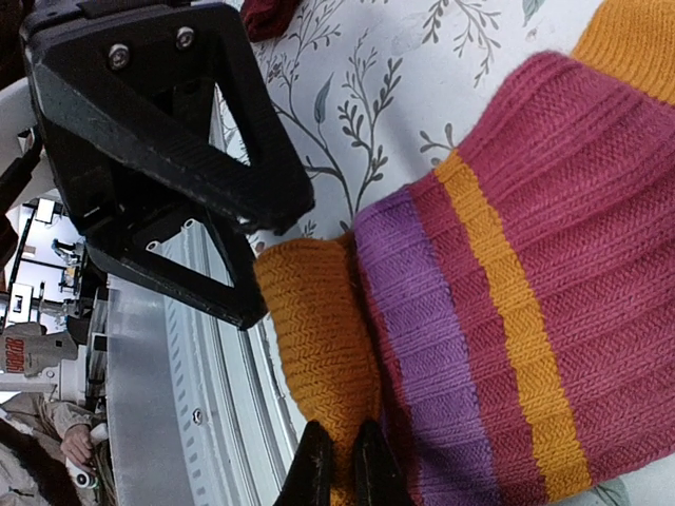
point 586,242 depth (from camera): 2.4 inches
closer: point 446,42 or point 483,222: Point 483,222
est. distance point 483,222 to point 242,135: 2.5 inches
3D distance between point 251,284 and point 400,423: 2.8 inches
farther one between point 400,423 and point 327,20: Point 327,20
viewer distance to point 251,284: 5.0 inches
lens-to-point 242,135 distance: 3.4 inches
